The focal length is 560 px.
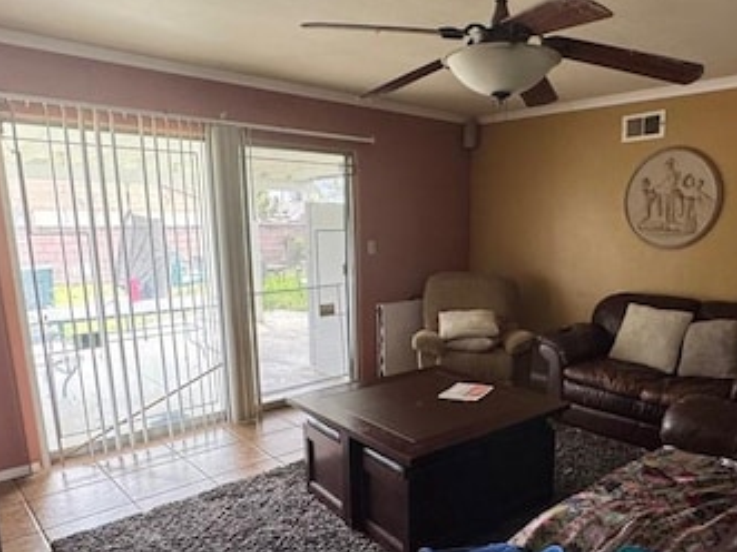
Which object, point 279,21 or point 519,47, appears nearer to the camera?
point 519,47

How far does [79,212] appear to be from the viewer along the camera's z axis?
3540mm

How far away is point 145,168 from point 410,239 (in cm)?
216

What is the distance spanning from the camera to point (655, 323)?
3593 millimetres

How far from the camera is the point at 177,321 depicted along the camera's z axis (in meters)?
3.94

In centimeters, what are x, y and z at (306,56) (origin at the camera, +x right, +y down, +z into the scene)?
(-32, -124, 354)

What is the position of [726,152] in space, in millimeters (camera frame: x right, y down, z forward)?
(2415, -820, 3560)

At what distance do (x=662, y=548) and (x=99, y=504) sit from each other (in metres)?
2.74

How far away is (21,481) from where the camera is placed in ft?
11.0

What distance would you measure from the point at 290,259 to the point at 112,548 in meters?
2.44

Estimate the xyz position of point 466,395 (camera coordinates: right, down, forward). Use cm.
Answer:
(52, 63, 280)

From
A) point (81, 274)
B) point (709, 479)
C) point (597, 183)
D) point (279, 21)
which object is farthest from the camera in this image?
point (597, 183)

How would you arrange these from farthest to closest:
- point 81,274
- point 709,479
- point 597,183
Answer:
point 597,183 → point 81,274 → point 709,479

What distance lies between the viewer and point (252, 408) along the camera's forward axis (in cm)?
416

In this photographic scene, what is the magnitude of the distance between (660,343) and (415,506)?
2.25 metres

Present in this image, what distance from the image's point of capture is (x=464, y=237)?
17.8ft

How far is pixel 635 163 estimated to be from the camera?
4071 millimetres

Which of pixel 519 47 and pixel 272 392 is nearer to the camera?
pixel 519 47

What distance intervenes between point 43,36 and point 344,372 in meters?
2.92

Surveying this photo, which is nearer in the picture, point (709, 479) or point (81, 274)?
point (709, 479)

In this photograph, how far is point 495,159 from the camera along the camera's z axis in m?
5.17

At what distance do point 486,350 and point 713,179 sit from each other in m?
1.97

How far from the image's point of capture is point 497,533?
242 cm
